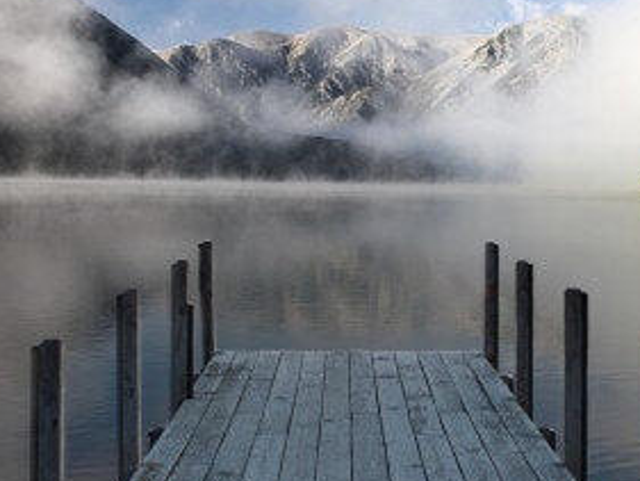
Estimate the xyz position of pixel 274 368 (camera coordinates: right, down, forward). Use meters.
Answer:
(-0.71, 2.05, 16.98)

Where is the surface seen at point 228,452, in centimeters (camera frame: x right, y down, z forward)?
(-96, 229, 1148)

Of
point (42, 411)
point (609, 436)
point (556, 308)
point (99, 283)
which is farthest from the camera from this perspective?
point (99, 283)

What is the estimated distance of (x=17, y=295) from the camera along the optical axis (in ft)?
132

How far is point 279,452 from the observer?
11.4 metres

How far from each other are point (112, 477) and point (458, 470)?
22.6 feet

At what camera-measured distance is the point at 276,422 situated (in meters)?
13.0

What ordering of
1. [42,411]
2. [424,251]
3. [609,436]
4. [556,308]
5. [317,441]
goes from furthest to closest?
[424,251], [556,308], [609,436], [317,441], [42,411]

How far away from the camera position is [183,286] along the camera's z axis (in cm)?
1514

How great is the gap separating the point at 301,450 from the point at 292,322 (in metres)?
20.8

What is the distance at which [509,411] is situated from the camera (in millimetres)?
13374

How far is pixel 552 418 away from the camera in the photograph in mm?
18470

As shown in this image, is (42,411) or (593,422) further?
(593,422)

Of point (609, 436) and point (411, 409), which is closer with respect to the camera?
point (411, 409)

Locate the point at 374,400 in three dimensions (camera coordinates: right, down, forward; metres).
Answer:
(0.76, 2.19, 14.27)

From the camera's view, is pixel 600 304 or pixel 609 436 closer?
pixel 609 436

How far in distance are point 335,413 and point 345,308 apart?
2183 cm

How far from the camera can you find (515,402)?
13.9 meters

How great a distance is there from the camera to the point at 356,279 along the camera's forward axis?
4384cm

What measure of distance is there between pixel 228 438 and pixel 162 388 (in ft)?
34.6

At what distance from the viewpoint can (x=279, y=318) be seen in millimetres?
33232

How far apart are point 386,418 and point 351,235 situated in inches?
2375

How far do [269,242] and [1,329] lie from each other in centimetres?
3452
